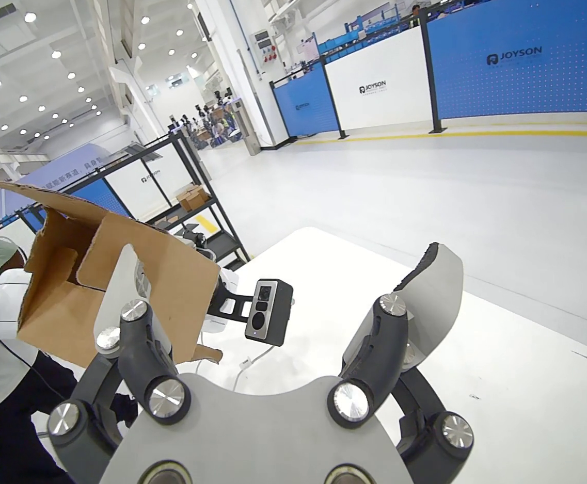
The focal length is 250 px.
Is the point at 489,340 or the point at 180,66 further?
the point at 180,66

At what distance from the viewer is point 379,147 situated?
308.5 cm

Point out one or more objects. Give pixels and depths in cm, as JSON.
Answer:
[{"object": "table", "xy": [469, 336], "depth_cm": 38.3}]

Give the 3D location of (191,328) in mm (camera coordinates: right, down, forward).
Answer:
(-71, 60, 166)

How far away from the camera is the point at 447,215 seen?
5.595 ft

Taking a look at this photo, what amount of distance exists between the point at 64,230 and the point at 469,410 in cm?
44.7

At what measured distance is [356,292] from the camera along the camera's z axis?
52.0 cm

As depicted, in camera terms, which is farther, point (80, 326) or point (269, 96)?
point (269, 96)

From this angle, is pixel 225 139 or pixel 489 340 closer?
pixel 489 340

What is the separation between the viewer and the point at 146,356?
0.219ft

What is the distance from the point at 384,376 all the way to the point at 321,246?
0.619 meters

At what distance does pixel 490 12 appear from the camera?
192.5cm

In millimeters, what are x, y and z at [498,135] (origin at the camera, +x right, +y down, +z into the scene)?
(1896, -983, 2315)

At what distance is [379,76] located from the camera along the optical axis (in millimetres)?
2893

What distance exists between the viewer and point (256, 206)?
2888 millimetres

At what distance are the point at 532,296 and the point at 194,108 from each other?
18.890ft

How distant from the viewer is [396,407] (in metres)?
0.343

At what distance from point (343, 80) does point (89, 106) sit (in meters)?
5.048
